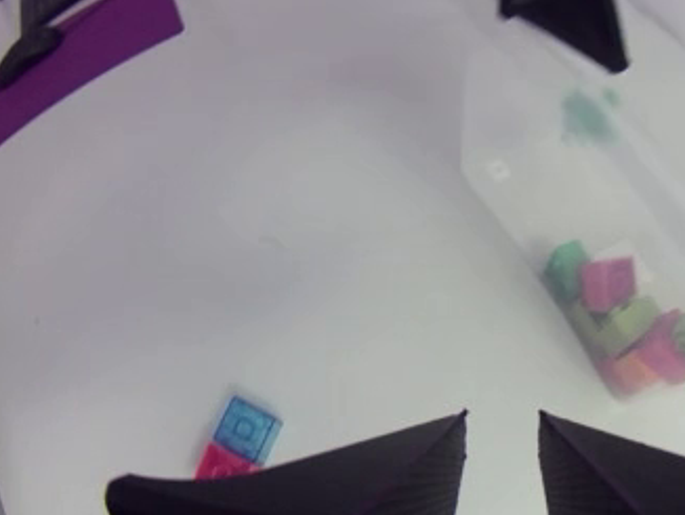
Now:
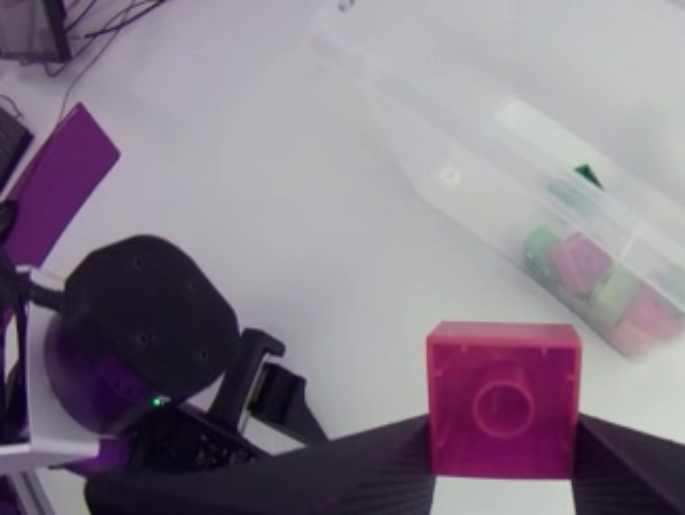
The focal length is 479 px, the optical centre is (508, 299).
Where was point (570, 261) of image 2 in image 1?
[603, 276]
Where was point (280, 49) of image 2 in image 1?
[373, 0]
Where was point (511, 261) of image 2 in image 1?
[532, 268]
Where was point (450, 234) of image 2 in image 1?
[481, 223]
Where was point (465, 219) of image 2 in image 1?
[502, 213]
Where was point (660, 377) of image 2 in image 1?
[639, 425]
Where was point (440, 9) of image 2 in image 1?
hidden
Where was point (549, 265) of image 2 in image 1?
[574, 278]
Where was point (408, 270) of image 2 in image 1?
[429, 240]
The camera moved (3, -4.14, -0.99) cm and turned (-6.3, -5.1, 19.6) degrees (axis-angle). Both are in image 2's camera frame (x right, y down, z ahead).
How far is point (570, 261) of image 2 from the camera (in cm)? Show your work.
In image 1: (603, 276)
Lens distortion: small
Without the rotation = (603, 276) rotated by (6.3, 5.1, -19.6) degrees = (626, 183)
Shift in y = 183 - 261 = -78 px
Pixels from centre = 183 - 299 = -116 px
Depth = (focal length * move down - pixels from centre * move ahead) / shift = (479 * (-4.14) - (-116) * (-0.99)) / (-78) = (-1983.06 - 114.84) / (-78) = -2097.9 / (-78) = 26.9 cm
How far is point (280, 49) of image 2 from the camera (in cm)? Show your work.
In image 1: (373, 0)
Lens distortion: too large to triangulate
Depth: about 45.7 cm
